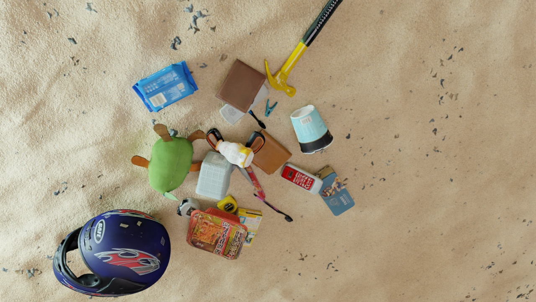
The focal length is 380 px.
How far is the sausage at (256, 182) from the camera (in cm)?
125.0
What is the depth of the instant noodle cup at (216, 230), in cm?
124.9
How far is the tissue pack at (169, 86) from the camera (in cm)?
103.4
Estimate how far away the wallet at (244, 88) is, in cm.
106.5
